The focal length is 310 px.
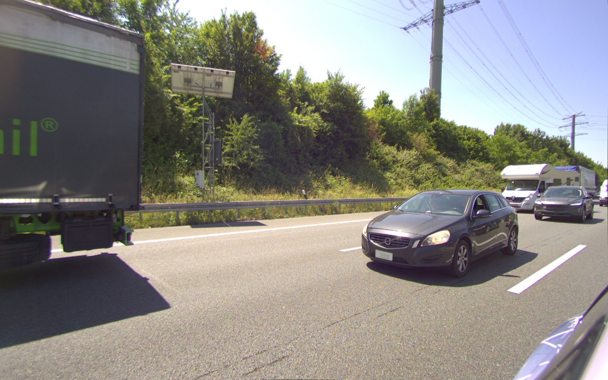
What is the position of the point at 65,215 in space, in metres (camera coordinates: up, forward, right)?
(-0.49, 5.49, -4.10)

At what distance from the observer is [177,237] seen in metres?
8.69

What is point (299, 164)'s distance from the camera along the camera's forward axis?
2342 cm

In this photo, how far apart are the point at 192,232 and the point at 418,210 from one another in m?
6.68

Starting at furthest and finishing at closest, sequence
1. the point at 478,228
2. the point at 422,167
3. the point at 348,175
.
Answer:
the point at 422,167, the point at 348,175, the point at 478,228

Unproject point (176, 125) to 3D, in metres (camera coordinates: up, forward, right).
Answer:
(3.35, 17.93, -7.03)

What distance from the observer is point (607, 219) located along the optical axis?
15199 mm

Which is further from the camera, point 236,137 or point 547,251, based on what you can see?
point 236,137

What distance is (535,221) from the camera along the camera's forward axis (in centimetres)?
1398

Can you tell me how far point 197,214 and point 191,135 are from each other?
24.1 ft

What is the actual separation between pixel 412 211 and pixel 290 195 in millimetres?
10664

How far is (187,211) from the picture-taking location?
12574 millimetres

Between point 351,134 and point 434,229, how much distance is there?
26.0m

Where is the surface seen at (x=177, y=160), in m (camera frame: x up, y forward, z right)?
(1.36, 16.88, -6.59)

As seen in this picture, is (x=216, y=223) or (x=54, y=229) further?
(x=216, y=223)

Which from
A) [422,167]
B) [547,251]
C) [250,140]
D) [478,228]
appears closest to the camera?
[478,228]

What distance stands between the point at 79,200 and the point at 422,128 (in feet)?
143

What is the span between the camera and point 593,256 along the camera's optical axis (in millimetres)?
6942

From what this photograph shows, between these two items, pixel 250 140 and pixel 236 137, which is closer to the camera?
pixel 236 137

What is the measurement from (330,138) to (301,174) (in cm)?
602

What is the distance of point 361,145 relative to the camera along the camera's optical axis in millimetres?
28229

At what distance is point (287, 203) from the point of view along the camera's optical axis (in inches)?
612

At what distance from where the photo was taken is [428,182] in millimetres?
29693
